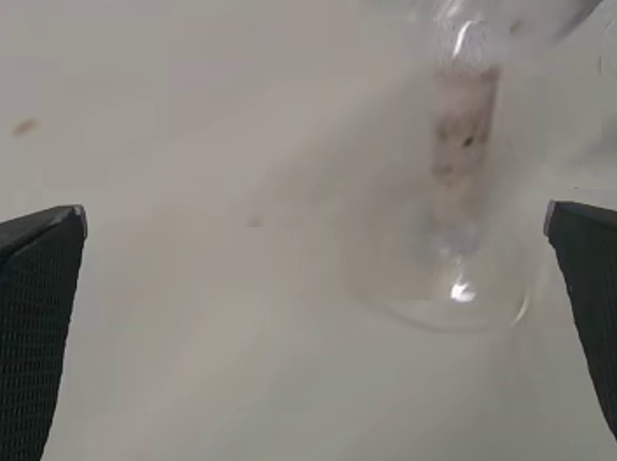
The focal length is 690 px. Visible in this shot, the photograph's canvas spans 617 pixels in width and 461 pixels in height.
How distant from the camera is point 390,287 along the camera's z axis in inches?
9.59

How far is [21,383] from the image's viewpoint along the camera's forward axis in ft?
0.251

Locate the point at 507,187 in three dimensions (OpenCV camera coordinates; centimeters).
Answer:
(7.7, -1.7, 27.3)

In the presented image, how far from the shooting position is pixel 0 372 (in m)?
0.071

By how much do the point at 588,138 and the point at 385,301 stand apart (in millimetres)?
119

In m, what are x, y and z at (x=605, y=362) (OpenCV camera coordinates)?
(0.038, 0.017, 0.093)

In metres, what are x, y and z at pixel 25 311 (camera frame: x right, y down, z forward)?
(-0.032, 0.009, 0.078)

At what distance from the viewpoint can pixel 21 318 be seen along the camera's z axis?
77 millimetres

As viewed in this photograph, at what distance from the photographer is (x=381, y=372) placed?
219 mm

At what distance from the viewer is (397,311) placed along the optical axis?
0.773ft

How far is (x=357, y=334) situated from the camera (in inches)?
9.07

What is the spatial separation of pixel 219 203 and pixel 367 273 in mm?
69

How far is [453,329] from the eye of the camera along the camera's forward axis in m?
0.230

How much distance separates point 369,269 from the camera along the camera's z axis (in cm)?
24.9
